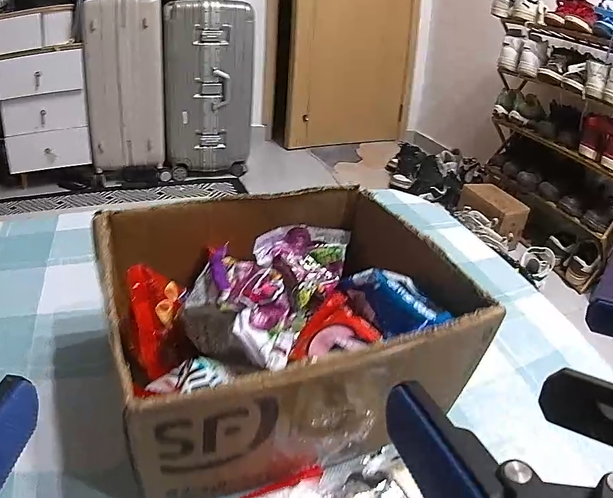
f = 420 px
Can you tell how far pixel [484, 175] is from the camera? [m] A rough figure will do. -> Its depth is about 2.31 m.
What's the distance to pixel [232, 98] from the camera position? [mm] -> I'd estimate 2068 mm.
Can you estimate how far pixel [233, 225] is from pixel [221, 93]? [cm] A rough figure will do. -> It's about 188 cm.
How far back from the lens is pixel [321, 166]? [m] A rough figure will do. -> The depth is 2.73 m.
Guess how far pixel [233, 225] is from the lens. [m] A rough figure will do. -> I'd say 0.35 m.
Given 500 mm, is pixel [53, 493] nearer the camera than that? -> Yes.
